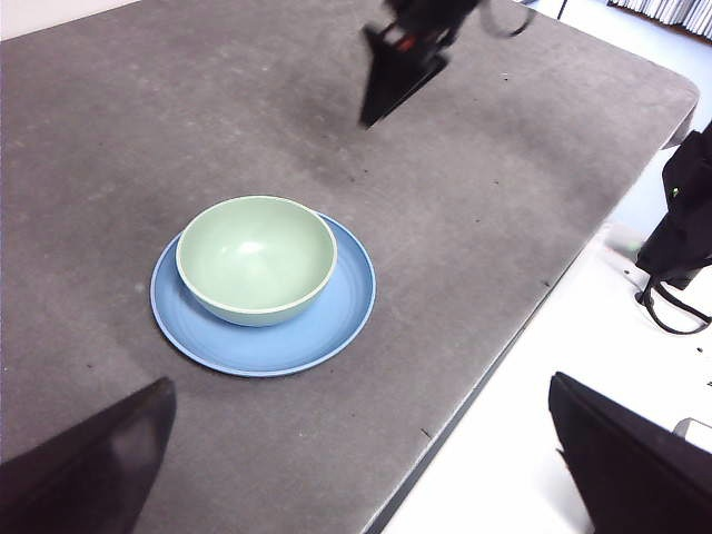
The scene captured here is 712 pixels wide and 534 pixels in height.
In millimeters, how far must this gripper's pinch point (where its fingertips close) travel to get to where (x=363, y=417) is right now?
308

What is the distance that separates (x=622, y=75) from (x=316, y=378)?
0.779 meters

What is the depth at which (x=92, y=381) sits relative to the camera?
1.349 feet

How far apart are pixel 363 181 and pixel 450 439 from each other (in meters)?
0.321

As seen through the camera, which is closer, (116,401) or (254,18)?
(116,401)

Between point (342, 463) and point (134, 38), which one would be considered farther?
point (134, 38)

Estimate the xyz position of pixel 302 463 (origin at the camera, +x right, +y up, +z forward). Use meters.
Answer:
(-0.048, -0.150, 0.388)

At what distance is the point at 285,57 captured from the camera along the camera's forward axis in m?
0.778

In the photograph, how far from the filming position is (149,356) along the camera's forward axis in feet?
1.415

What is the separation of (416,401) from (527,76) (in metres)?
0.624

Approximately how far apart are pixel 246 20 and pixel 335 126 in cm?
31.2

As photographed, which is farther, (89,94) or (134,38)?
(134,38)

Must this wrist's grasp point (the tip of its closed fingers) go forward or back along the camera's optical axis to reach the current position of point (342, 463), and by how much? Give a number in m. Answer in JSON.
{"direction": "forward", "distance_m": 0.268}

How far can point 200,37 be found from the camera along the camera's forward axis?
788mm

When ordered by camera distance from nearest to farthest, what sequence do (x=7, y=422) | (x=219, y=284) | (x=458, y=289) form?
(x=7, y=422) < (x=219, y=284) < (x=458, y=289)

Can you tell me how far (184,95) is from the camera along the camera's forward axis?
683 millimetres

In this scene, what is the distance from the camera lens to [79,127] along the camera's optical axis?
2.015ft

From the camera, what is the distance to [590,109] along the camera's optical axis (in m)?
0.783

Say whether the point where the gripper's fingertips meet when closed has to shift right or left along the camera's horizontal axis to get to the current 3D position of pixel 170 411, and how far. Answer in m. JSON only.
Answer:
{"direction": "left", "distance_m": 0.048}

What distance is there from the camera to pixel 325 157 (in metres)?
0.632

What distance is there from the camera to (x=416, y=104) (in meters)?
0.737

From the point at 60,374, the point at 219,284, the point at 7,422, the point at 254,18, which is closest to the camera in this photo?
the point at 7,422

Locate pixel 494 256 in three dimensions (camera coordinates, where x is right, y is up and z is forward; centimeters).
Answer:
(14.3, 1.2, 55.4)

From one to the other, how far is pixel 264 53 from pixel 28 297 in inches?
19.76

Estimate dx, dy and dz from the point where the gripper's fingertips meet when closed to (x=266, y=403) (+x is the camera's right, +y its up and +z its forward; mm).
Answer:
(-82, -82, 293)

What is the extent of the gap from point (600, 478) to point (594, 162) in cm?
67.6

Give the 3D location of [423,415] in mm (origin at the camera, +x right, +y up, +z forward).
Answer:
(49, -124, 424)
